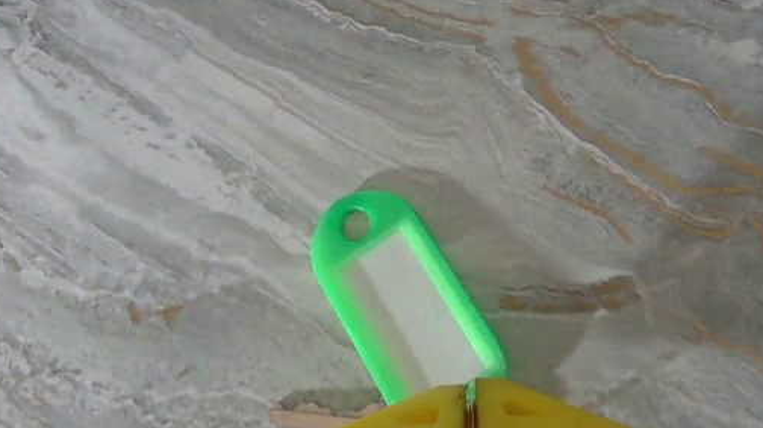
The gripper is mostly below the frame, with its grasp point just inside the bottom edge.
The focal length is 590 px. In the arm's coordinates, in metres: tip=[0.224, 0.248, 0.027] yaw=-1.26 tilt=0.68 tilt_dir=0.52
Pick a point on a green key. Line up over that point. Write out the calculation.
Green key: at (406, 306)
Spot straight below the gripper: (482, 401)
Error right in the picture ≈ -0.013 m
Error up in the picture ≈ 0.017 m
Picture right, in the arm's axes = (cos(yaw), sin(yaw)) = (cos(-1.26), sin(-1.26)) = (0.306, -0.952)
Picture up, in the arm's axes = (-sin(yaw), cos(yaw)) = (0.952, 0.306)
Move = error right × picture right + error up × picture up = -0.013 × (0.306, -0.952) + 0.017 × (0.952, 0.306) = (0.012, 0.018) m
Target = tip + move = (0.224, 0.248) + (0.012, 0.018) = (0.236, 0.266) m
Distance to move = √(0.012² + 0.018²) = 0.022 m
Lined up before moving (within 0.02 m)? 0.022 ≥ 0.02, so no
